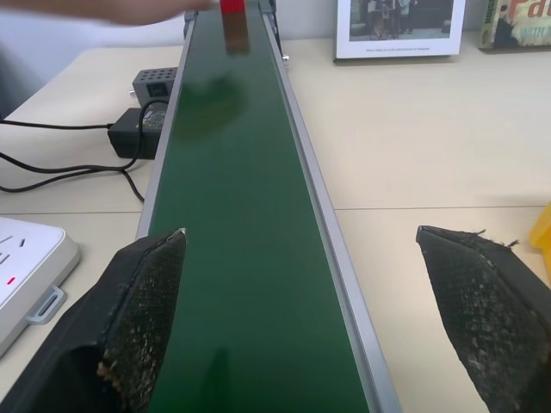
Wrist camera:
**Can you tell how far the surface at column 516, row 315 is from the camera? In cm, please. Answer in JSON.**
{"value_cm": 6.2}

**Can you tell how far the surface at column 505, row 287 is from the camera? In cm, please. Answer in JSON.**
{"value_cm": 6.5}

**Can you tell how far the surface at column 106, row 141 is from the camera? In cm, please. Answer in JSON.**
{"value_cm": 39.1}

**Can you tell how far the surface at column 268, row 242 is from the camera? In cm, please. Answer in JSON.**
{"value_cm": 16.1}

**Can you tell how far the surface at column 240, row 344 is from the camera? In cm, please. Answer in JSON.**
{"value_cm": 12.5}

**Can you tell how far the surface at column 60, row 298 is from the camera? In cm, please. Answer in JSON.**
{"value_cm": 23.3}

